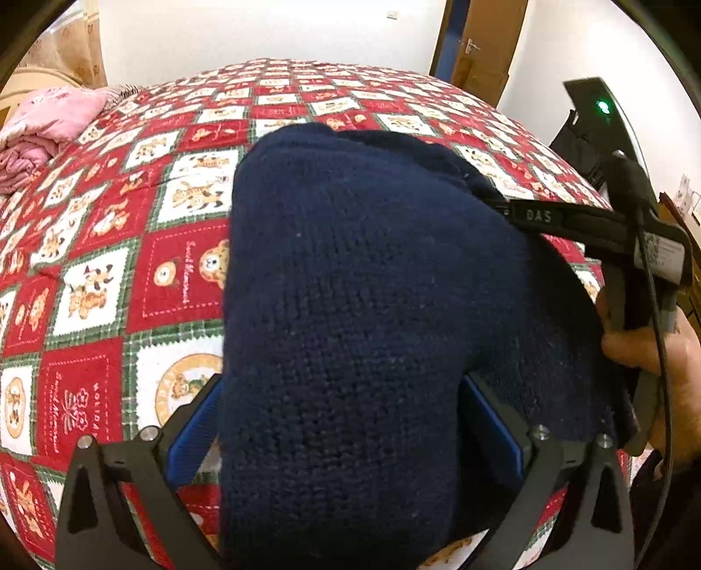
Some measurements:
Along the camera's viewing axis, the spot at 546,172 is 38 cm out.
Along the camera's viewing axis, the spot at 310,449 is 6 cm out.
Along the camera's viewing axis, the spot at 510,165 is 34 cm out.
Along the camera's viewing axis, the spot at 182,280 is 15 cm out.
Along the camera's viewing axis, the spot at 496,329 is 11 cm out.
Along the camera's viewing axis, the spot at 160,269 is 16 cm out.
